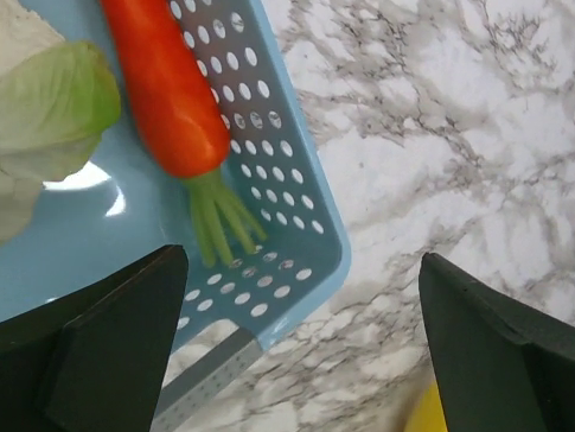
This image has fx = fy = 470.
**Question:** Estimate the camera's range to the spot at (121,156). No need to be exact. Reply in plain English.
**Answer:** Approximately 25 cm.

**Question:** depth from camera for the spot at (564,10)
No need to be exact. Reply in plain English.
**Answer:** It's about 47 cm away.

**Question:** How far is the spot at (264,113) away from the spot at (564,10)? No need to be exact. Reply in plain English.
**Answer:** About 44 cm, straight-line.

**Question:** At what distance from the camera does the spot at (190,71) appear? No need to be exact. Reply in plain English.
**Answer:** The camera is 22 cm from the spot at (190,71).

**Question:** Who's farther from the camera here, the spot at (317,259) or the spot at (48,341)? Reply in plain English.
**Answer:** That would be the spot at (317,259).

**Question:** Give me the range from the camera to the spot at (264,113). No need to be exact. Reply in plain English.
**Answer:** The camera is 21 cm from the spot at (264,113).

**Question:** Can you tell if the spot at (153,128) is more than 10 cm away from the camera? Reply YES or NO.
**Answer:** YES.

